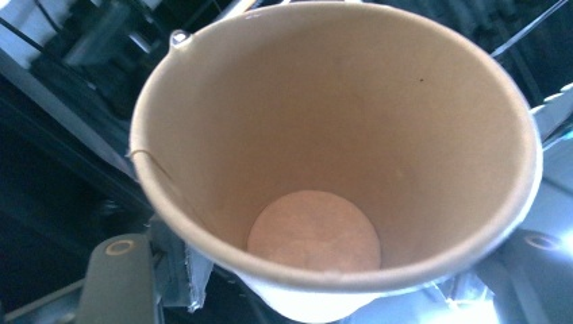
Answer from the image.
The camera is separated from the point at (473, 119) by 3.0 inches.
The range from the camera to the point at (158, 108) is 2.7 inches.
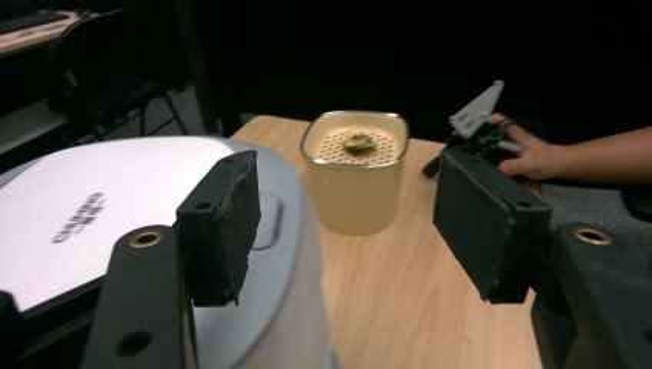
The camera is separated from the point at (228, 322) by 5.1 inches.
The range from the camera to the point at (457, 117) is 19.1 inches.
